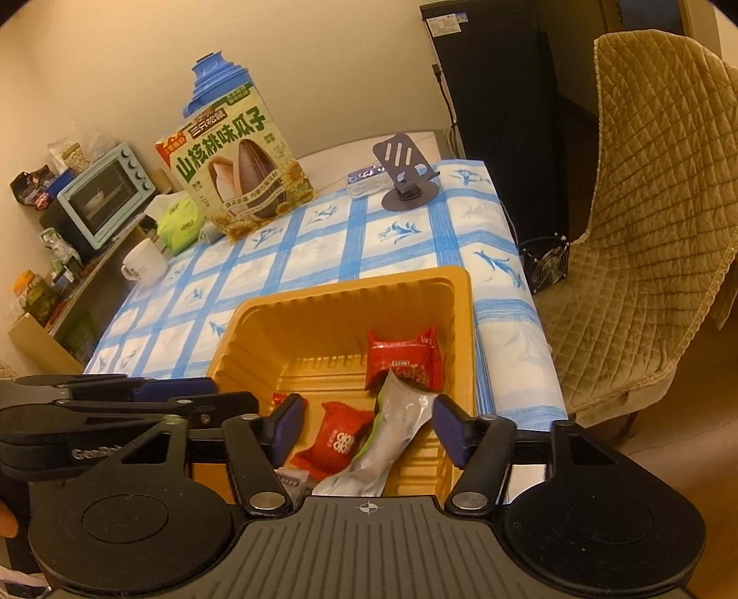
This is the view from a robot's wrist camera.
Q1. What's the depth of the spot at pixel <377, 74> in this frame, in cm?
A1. Close to 94.1 cm.

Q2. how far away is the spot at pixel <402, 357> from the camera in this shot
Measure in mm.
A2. Roughly 261 mm from the viewpoint.

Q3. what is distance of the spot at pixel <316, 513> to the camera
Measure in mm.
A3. About 54 mm.

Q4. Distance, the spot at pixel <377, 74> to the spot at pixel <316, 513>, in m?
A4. My estimate is 1.226 m.

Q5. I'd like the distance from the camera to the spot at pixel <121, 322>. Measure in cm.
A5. Roughly 61.3 cm.

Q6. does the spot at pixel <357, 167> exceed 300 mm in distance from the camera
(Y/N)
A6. Y

